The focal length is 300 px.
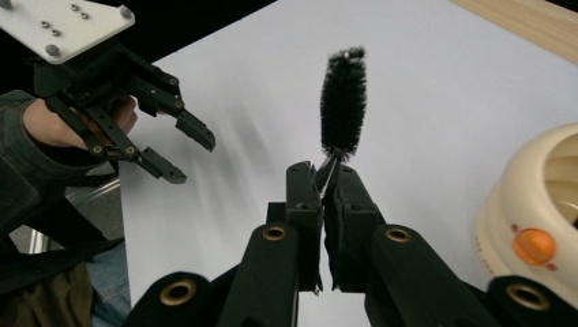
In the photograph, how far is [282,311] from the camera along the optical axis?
0.05 meters

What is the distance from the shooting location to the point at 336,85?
8.3 centimetres

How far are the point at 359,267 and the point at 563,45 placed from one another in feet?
1.39

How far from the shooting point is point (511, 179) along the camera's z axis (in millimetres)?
163

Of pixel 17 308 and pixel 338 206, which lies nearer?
pixel 338 206

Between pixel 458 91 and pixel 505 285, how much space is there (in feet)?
1.01

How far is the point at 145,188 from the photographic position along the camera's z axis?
36.1 centimetres

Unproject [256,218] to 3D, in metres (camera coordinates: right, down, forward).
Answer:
(-0.031, 0.054, 0.297)

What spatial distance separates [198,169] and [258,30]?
0.870 feet

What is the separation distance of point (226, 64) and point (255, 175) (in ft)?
0.71

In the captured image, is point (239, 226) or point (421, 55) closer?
point (239, 226)

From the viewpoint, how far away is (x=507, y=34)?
1.110 feet

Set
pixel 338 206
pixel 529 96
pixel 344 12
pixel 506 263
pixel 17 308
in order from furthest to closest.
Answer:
pixel 344 12
pixel 17 308
pixel 529 96
pixel 506 263
pixel 338 206

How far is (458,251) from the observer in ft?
0.76

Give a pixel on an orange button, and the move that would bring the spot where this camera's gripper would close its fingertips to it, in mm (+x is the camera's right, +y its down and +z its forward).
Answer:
(533, 245), offset (112, 32, 32)

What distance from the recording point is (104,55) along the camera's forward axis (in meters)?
0.23

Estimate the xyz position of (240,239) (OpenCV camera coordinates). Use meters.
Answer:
(-0.046, 0.073, 0.290)

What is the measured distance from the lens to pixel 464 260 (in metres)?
0.23
